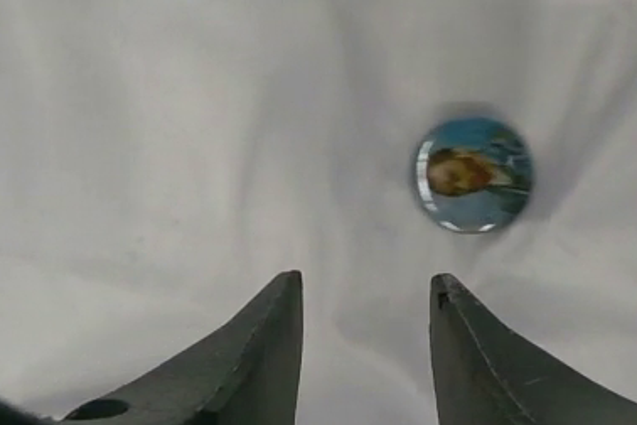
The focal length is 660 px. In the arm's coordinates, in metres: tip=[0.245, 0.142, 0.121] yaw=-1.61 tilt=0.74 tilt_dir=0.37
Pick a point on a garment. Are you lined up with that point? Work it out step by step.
Garment: at (147, 48)
Where the gripper would land if lowered straight down: (458, 204)
Error right in the picture ≈ -0.127 m
Error up in the picture ≈ 0.057 m
Picture right, in the arm's axes = (cos(yaw), sin(yaw)) = (cos(-1.61), sin(-1.61)) = (-0.039, -0.999)
Picture up, in the arm's axes = (-sin(yaw), cos(yaw)) = (0.999, -0.039)
Move = error right * picture right + error up * picture up = -0.127 * (-0.039, -0.999) + 0.057 * (0.999, -0.039) = (0.062, 0.125) m
Target = tip + move = (0.245, 0.142) + (0.062, 0.125) = (0.307, 0.267) m
Length of the move = sqrt(0.062^2 + 0.125^2) = 0.140 m
Lined up (within 0.02 m)? 0.140 >= 0.02, so no
